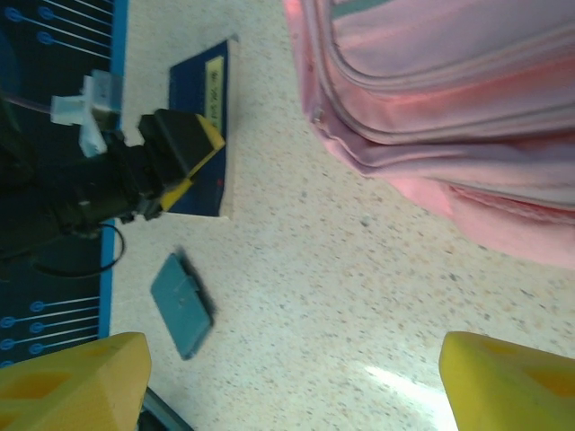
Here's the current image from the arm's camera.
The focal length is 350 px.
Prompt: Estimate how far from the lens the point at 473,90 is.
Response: Close to 0.16m.

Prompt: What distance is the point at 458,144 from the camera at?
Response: 0.17m from the camera.

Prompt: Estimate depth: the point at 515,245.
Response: Around 0.16m.

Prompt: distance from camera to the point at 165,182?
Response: Maybe 0.28m.

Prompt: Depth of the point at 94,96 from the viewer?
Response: The camera is 0.31m from the point at 94,96.

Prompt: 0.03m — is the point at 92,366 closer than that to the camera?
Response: no

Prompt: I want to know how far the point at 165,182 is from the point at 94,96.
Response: Straight line: 0.11m.

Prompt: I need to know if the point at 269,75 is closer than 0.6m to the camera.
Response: yes

